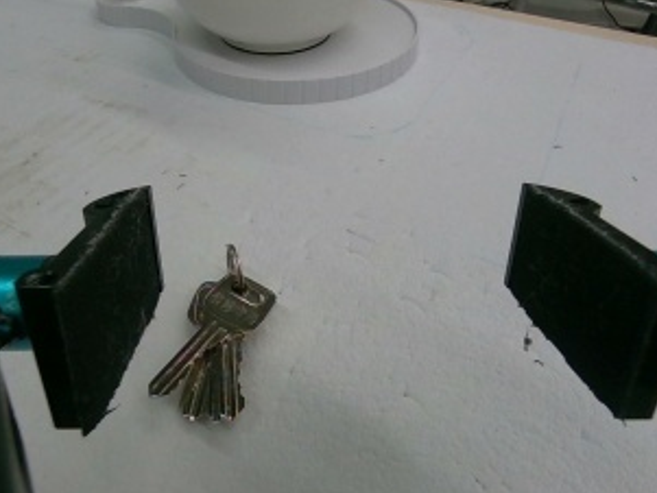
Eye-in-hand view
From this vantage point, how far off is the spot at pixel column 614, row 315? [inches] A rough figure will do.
3 in.
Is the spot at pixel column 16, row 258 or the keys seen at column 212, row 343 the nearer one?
The spot at pixel column 16, row 258.
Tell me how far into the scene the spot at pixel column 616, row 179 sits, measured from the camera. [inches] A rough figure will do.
9 in.
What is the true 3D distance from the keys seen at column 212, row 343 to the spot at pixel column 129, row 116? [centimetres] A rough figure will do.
16 cm.
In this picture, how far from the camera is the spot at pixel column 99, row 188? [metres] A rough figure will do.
0.21 m.
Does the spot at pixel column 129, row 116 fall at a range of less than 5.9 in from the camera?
No.
